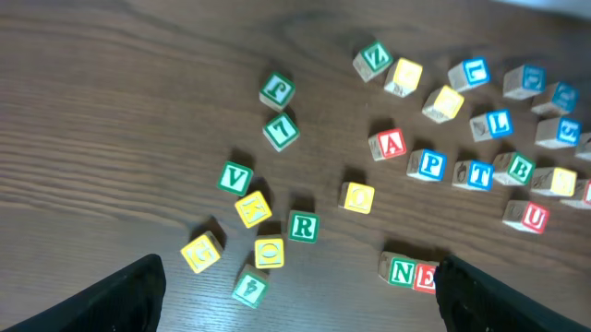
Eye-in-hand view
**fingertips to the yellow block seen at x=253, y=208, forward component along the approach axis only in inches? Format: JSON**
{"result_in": 8}

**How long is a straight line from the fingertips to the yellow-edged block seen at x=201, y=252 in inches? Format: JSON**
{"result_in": 10}

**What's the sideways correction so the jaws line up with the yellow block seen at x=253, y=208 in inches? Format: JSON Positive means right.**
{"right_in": -2}

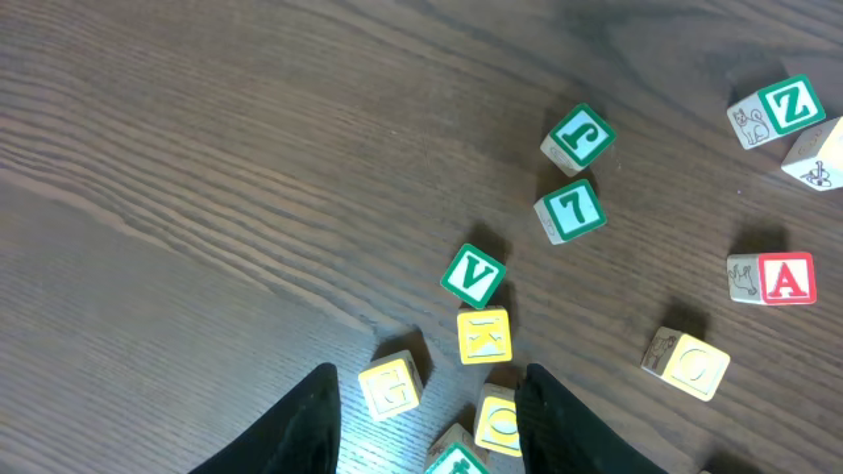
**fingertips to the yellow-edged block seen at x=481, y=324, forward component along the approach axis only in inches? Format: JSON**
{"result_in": 5}

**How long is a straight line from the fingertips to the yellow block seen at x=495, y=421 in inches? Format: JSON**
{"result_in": 7}

